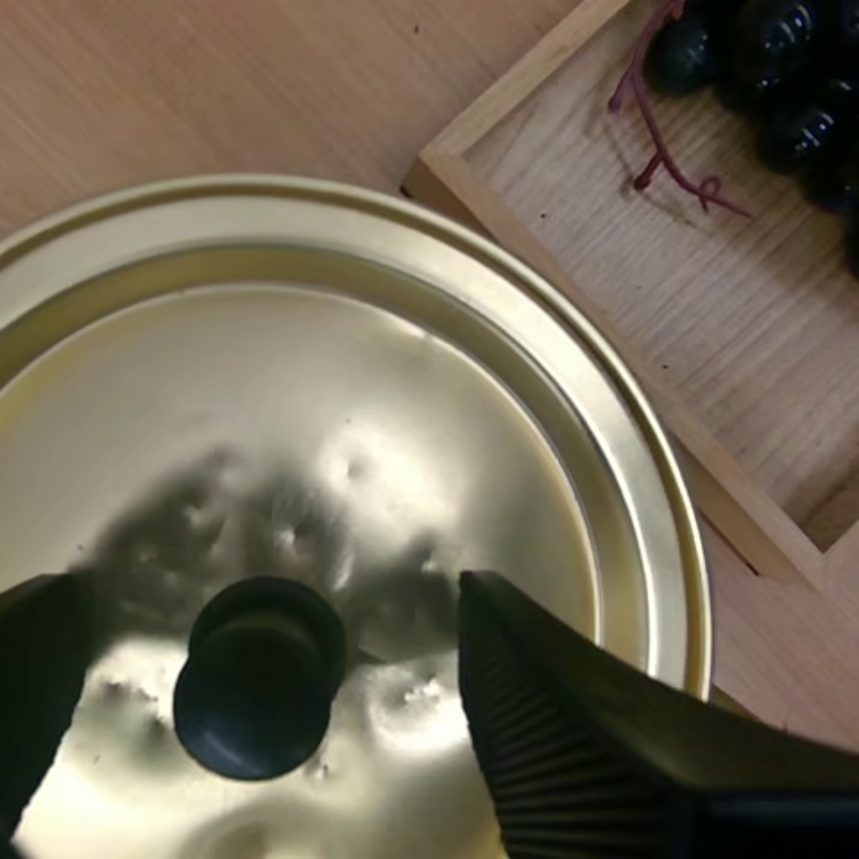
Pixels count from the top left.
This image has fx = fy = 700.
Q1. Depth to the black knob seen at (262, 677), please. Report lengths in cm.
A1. 10.0 centimeters.

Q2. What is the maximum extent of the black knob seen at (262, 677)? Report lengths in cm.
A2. 3.3 centimeters.

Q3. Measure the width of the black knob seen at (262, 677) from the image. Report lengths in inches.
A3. 0.9 inches.

